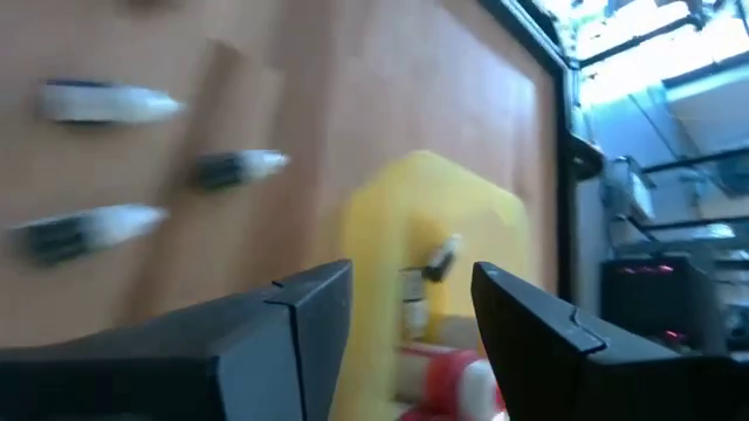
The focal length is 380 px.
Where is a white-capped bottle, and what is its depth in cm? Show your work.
Pixel: (78, 101)
Edges: (111, 83), (111, 122)
Span in the image = 122 - 83 = 39 px
Physical span ~ 1.7 cm
Distance from the camera = focal length * physical span / span in the image = 380 * 1.7 / 39 = 16.6 cm
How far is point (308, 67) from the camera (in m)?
0.256
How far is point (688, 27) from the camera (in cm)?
238.2
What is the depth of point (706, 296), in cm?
225.5
